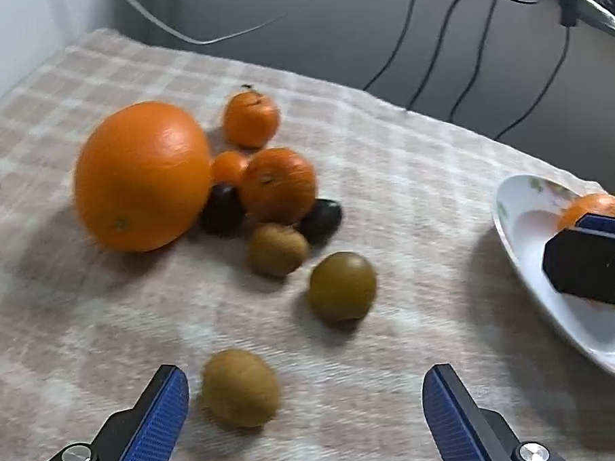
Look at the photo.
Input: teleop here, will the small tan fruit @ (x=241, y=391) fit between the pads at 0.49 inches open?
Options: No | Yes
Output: No
